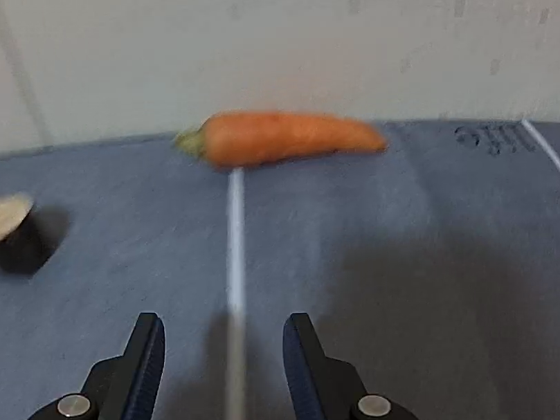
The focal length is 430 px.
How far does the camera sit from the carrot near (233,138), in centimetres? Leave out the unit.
20.9
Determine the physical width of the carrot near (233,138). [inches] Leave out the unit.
1.0
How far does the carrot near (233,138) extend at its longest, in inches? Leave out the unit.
4.2
